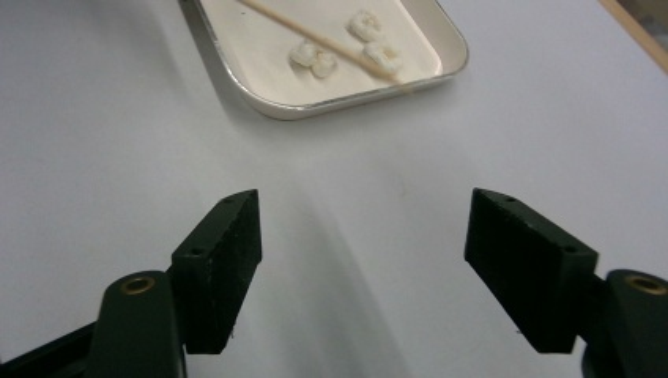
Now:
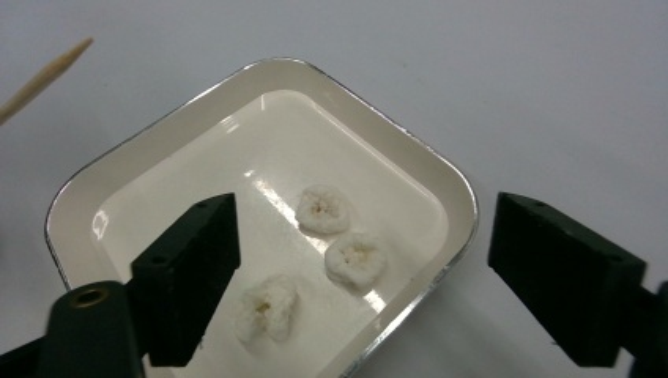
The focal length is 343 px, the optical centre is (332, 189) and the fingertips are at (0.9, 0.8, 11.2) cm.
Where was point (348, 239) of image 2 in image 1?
[382, 44]
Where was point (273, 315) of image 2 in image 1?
[324, 57]
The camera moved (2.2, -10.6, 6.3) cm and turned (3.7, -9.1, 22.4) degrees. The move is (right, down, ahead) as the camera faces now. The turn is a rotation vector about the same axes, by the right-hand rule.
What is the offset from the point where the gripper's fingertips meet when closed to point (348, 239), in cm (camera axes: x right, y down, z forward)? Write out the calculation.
Match in image 1: (382, 44)
Lens distortion: small
Corrected for the turn = (382, 44) rotated by (-3.7, 9.1, -22.4) degrees = (380, 48)
Disparity in y = 48 − 239 = -191 px
Pixels from centre = 48 − 189 = -141 px
Depth = (focal length × move down − pixels from centre × move ahead) / disparity = (343 × (-10.6) − (-141) × 6.3) / (-191) = (-3635.8 − (-888.3)) / (-191) = -2747.5 / (-191) = 14.4 cm
Right of the camera = (x − centre x) × depth / focal length = (348 − 332) × 14.4 / 343 = 0.7 cm
Down from the camera = (y − centre y) × depth / focal length = (239 − 189) × 14.4 / 343 = 2.1 cm
Offset = (right, down, depth) − fingertips = (0.7, 2.1, 14.4) − (0.9, 0.8, 11.2) = (-0.2, 1.3, 3.2) cm
Would the fingertips close on that exact spot? no
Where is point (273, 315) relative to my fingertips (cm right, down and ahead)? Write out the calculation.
Match in image 1: (324, 57)
Lens distortion: small
Corrected for the turn = (324, 57) rotated by (-3.7, 9.1, -22.4) degrees = (332, 84)
Disparity in y = 84 − 315 = -231 px
Pixels from centre = 84 − 189 = -105 px
Depth = (focal length × move down − pixels from centre × move ahead) / disparity = (343 × (-10.6) − (-105) × 6.3) / (-231) = (-3635.8 − (-661.5)) / (-231) = -2974.3 / (-231) = 12.9 cm
Right of the camera = (x − centre x) × depth / focal length = (273 − 332) × 12.9 / 343 = -2.2 cm
Down from the camera = (y − centre y) × depth / focal length = (315 − 189) × 12.9 / 343 = 4.7 cm
Offset = (right, down, depth) − fingertips = (-2.2, 4.7, 12.9) − (0.9, 0.8, 11.2) = (-3.1, 3.9, 1.7) cm
Would the fingertips close on that exact spot? no
